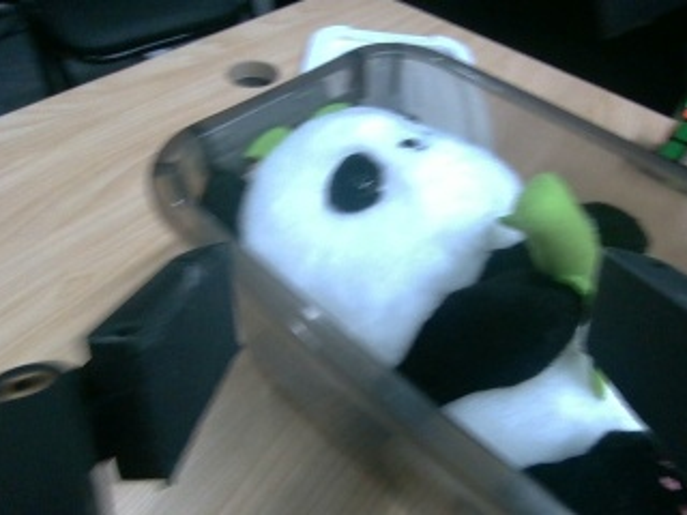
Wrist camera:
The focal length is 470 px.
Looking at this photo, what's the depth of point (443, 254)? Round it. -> The estimated depth of point (443, 254) from the camera is 0.16 meters.
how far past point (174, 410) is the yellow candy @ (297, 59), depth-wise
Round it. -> No yellow candy in view, so I can't say.
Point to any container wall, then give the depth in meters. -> (344, 355), 0.13 meters
